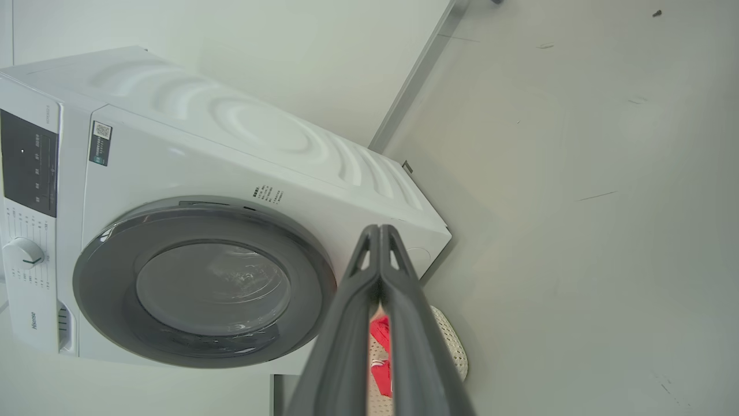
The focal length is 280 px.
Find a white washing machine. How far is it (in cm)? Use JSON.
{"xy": [191, 203], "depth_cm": 46.2}
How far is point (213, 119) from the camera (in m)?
0.554
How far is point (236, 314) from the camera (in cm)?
68.3
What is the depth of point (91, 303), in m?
0.509
